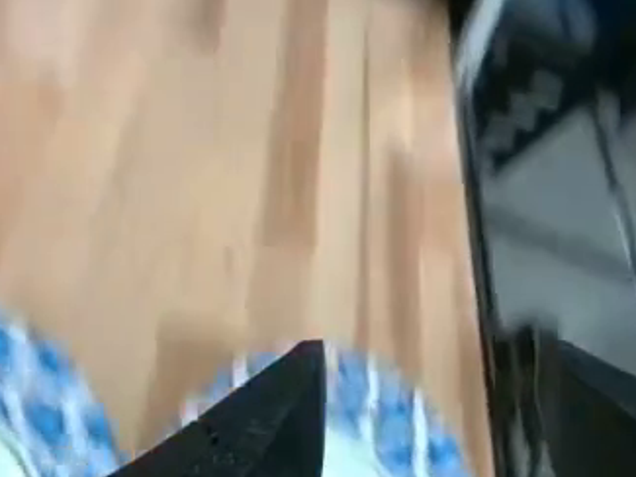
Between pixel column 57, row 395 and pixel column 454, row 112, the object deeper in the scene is pixel column 454, row 112.
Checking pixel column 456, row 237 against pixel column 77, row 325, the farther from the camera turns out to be pixel column 456, row 237.
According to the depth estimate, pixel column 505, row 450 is 17 inches from the camera.
